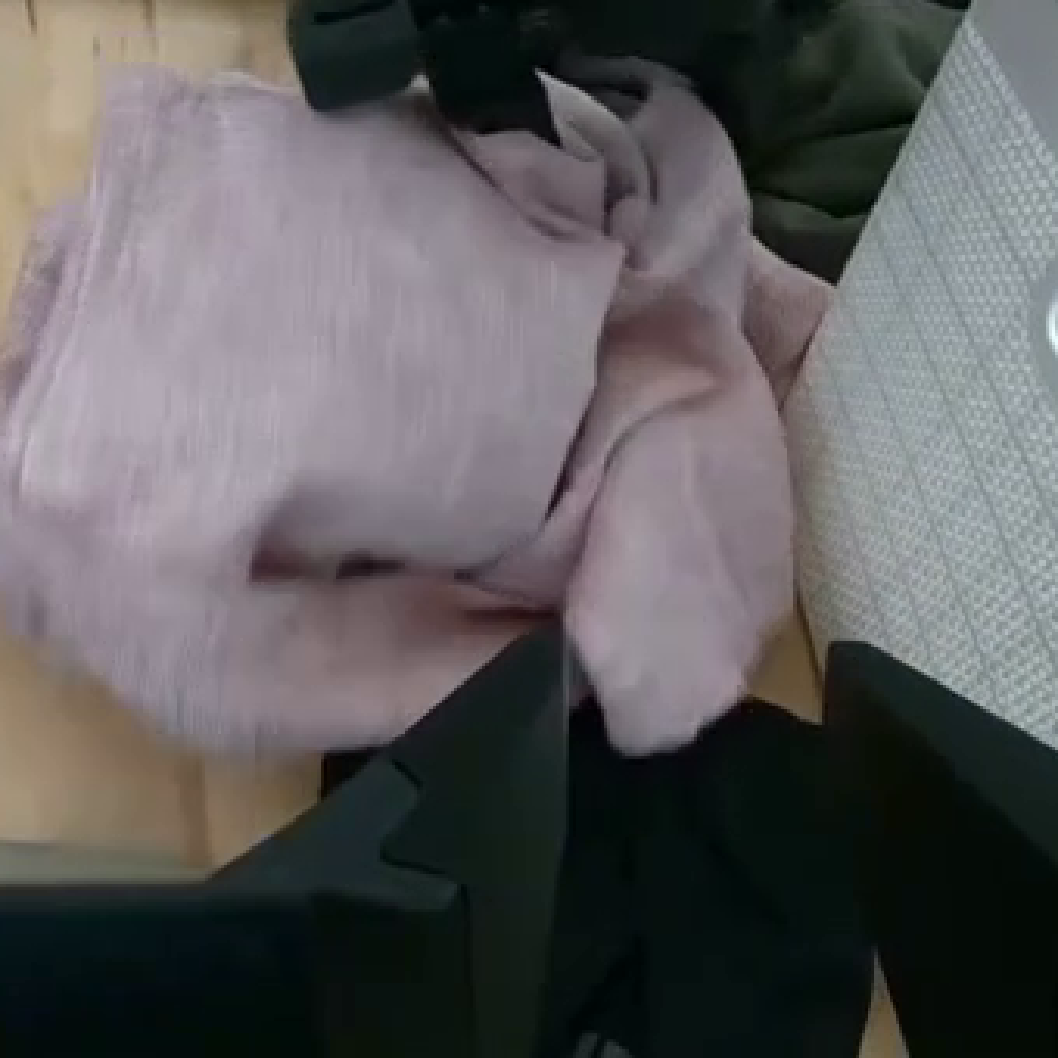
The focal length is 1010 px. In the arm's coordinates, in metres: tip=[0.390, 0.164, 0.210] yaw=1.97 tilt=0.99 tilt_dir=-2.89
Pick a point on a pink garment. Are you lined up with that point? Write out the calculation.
Pink garment: at (393, 343)
Going straight down, the gripper lands at: (491, 1001)
Offset right in the image ≈ -0.046 m
Offset up in the image ≈ 0.138 m
Image right, in the arm's axes = (cos(yaw), sin(yaw)) = (cos(1.97), sin(1.97)) = (-0.389, 0.921)
Image up, in the arm's axes = (-sin(yaw), cos(yaw)) = (-0.921, -0.389)
Move = offset right × image right + offset up × image up = -0.046 × (-0.389, 0.921) + 0.138 × (-0.921, -0.389) = (-0.109, -0.096) m
Target = tip + move = (0.390, 0.164) + (-0.109, -0.096) = (0.281, 0.068) m
Length of the move = √((-0.109)² + (-0.096)²) = 0.145 m
Lined up (within 0.02 m)? 0.145 ≥ 0.02, so no
